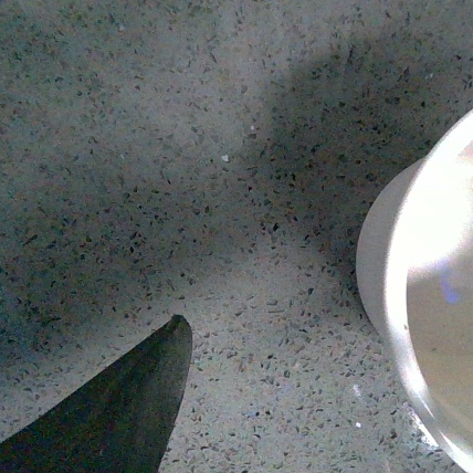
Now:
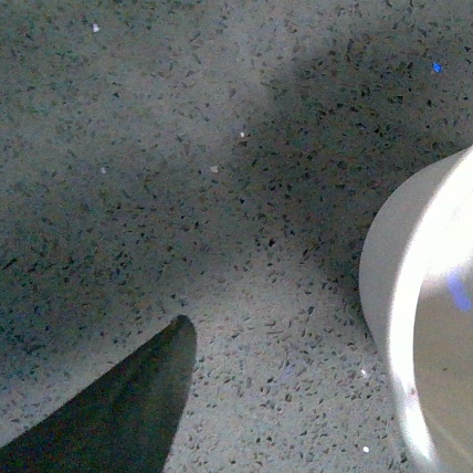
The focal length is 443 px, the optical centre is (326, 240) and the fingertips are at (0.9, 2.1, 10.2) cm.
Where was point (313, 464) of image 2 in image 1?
[308, 438]
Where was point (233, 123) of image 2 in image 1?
[244, 117]
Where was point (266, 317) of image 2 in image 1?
[269, 297]
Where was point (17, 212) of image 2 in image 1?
[39, 192]
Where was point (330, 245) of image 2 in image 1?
[330, 232]
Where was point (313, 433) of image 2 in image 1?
[309, 408]
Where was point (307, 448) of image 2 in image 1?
[303, 422]
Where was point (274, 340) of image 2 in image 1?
[275, 319]
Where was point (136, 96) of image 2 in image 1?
[156, 90]
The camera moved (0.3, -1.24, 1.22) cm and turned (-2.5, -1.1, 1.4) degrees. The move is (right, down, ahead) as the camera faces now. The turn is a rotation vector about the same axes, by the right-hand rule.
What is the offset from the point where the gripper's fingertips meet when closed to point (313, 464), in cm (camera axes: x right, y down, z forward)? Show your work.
In image 1: (308, 438)
Lens distortion: small
Without the rotation = (308, 438) rotated by (2.5, 1.1, -1.4) degrees = (321, 415)
Parallax in y = 415 - 464 = -49 px
Pixels from centre = 415 - 240 = 175 px
Depth = (focal length × move down - pixels from centre × move ahead) / parallax = (443 × (-1.24) - 175 × 1.22) / (-49) = (-549.32 - 213.5) / (-49) = -762.82 / (-49) = 15.6 cm
Right of the camera = (x - centre x) × depth / focal length = (313 - 326) × 15.6 / 443 = -0.5 cm
Down from the camera = (y - centre y) × depth / focal length = (464 - 240) × 15.6 / 443 = 7.9 cm
From the fingertips = (right, down, depth) - fingertips = (-0.5, 7.9, 15.6) - (0.9, 2.1, 10.2) = (-1.4, 5.8, 5.4) cm
Between the fingers? no
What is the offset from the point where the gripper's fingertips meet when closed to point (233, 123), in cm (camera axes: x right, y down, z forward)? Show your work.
In image 1: (244, 117)
Lens distortion: small
Without the rotation = (244, 117) rotated by (2.5, 1.1, -1.4) degrees = (249, 98)
Parallax in y = 98 - 123 = -25 px
Pixels from centre = 98 - 240 = -142 px
Depth = (focal length × move down - pixels from centre × move ahead) / parallax = (443 × (-1.24) - (-142) × 1.22) / (-25) = (-549.32 - (-173.24)) / (-25) = -376.08 / (-25) = 15.0 cm
Right of the camera = (x - centre x) × depth / focal length = (233 - 326) × 15.0 / 443 = -3.1 cm
Down from the camera = (y - centre y) × depth / focal length = (123 - 240) × 15.0 / 443 = -4.0 cm
From the fingertips = (right, down, depth) - fingertips = (-3.1, -4.0, 15.0) - (0.9, 2.1, 10.2) = (-4.0, -6.1, 4.8) cm
Between the fingers? no
